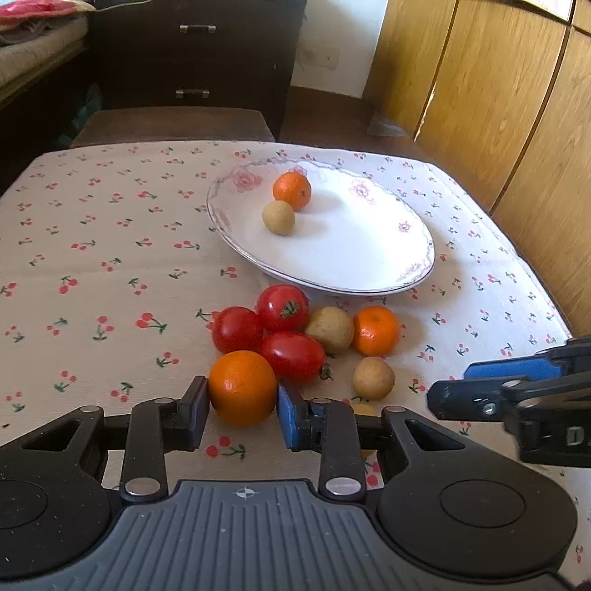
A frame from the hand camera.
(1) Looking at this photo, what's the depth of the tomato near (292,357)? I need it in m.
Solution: Its depth is about 0.174 metres.
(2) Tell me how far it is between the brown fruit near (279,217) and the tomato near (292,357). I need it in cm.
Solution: Close to 12.6 centimetres.
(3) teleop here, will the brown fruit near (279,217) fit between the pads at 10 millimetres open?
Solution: Nope.
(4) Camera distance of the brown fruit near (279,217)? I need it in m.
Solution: 0.257 metres or so.
